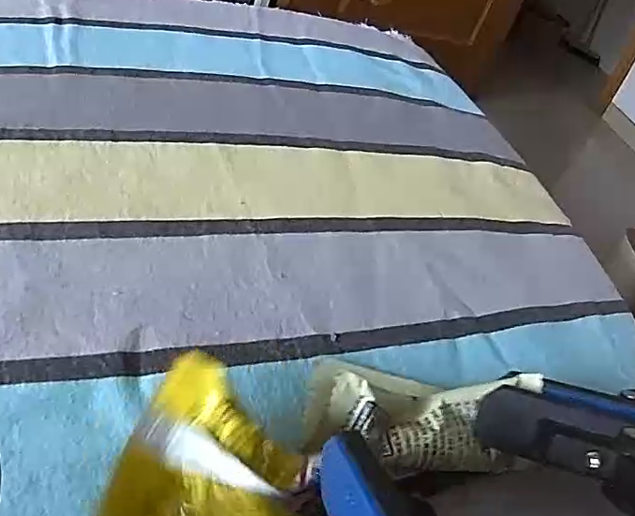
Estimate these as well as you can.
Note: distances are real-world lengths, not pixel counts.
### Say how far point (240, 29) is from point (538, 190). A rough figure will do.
About 0.19m apart.

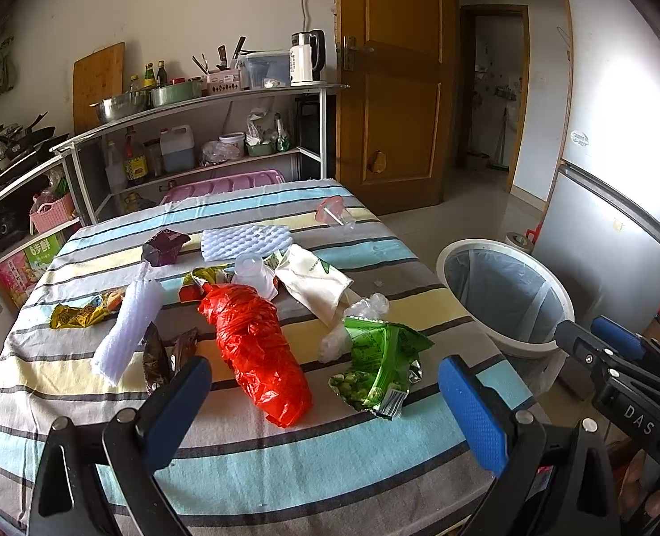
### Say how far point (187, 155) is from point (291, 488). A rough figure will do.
About 1.31m apart.

